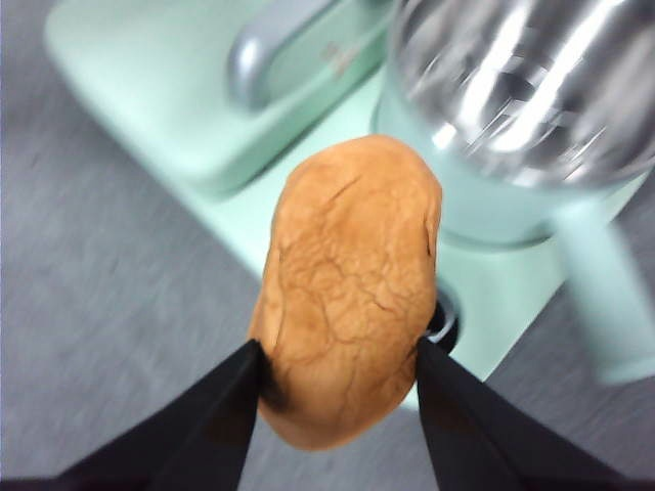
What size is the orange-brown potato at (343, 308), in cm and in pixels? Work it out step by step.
True span ≈ 8.2 cm
Edge pixels: (312, 449), (382, 136)
Apparent span = √((382 - 312)² + (449 - 136)²) = 321 px
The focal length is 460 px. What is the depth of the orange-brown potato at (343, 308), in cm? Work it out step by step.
Distance from the camera = focal length · true span / apparent span = 460 · 8.2 / 321 = 11.8 cm
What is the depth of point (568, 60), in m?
0.276
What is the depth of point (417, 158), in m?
0.121
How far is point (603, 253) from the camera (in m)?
0.219
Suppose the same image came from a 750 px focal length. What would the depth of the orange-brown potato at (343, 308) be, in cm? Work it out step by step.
Distance from the camera = focal length · true span / apparent span = 750 · 8.2 / 321 = 19.2 cm
